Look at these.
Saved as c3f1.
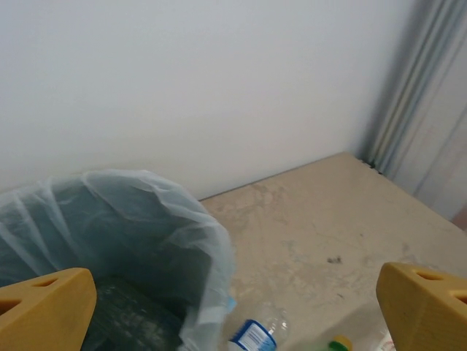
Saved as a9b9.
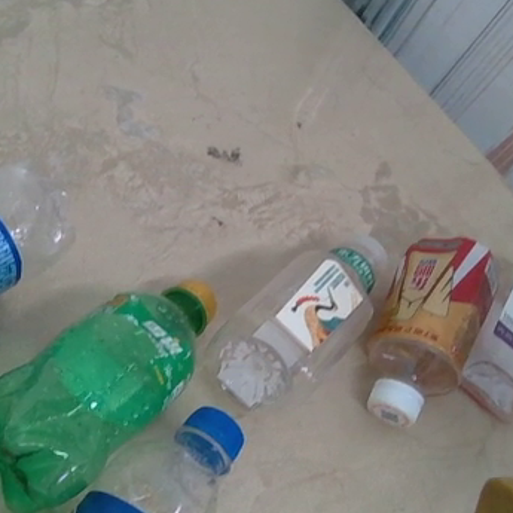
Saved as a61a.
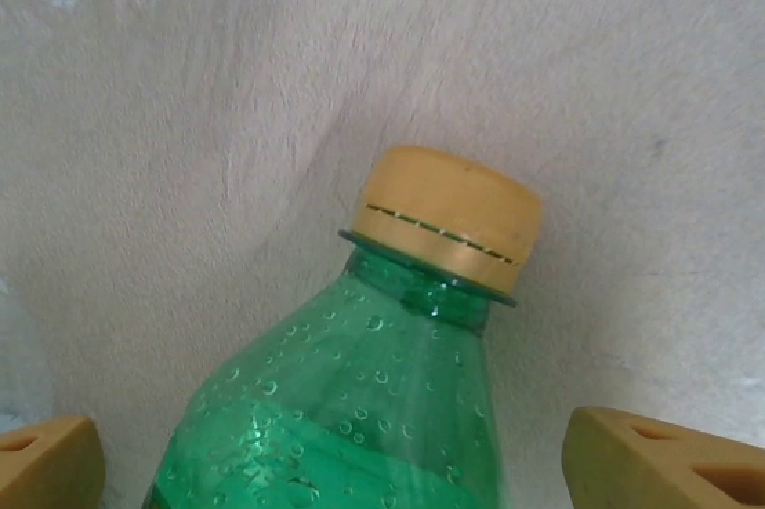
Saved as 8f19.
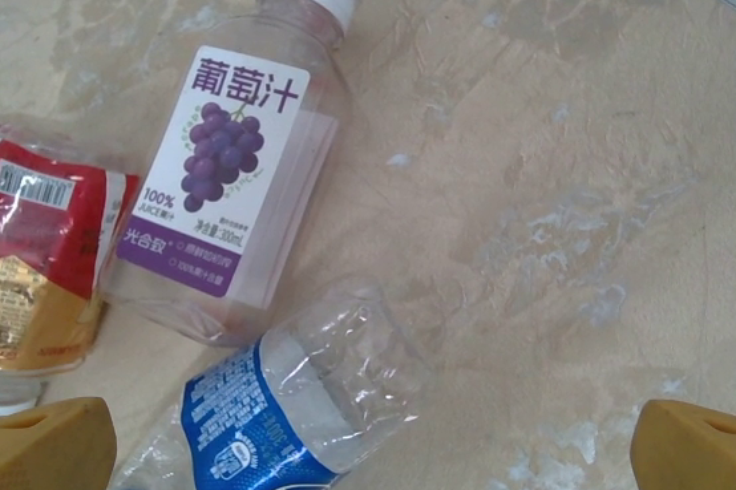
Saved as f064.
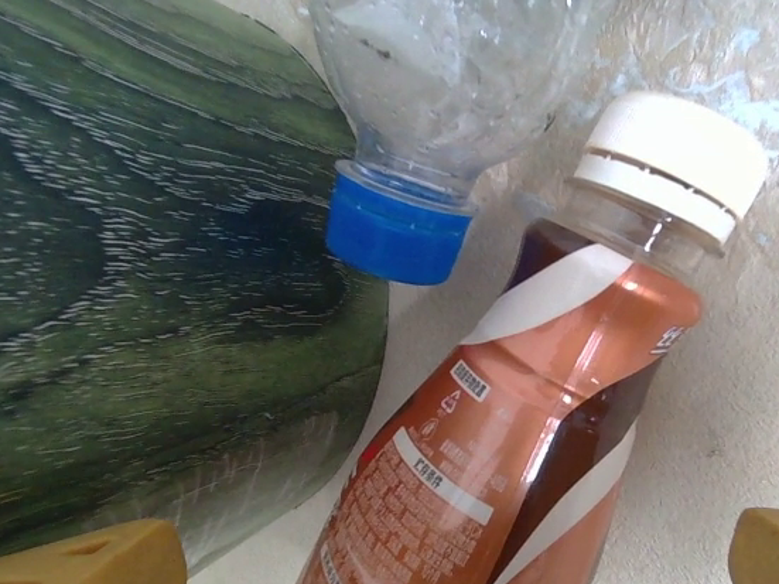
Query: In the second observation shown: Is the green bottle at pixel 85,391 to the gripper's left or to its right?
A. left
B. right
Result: A. left
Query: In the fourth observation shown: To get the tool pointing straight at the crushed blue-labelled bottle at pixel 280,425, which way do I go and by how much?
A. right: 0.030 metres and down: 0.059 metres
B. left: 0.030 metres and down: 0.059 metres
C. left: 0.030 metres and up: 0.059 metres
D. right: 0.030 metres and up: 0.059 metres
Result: B. left: 0.030 metres and down: 0.059 metres
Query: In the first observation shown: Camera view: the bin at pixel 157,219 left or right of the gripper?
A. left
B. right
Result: A. left
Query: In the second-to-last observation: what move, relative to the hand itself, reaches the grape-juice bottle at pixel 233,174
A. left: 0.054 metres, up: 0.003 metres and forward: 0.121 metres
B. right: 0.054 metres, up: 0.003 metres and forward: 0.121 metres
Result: A. left: 0.054 metres, up: 0.003 metres and forward: 0.121 metres
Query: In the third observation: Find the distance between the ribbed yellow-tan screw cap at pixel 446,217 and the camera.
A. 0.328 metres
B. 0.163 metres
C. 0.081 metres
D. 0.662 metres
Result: C. 0.081 metres
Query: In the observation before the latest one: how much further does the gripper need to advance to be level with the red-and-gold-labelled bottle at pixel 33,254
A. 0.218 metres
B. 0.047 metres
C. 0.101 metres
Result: C. 0.101 metres
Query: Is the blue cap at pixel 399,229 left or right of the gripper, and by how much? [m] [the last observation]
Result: left: 0.011 metres
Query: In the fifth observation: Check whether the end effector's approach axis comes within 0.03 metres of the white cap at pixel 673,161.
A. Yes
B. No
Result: B. No
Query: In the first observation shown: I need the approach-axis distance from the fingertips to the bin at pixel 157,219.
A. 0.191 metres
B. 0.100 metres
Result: A. 0.191 metres
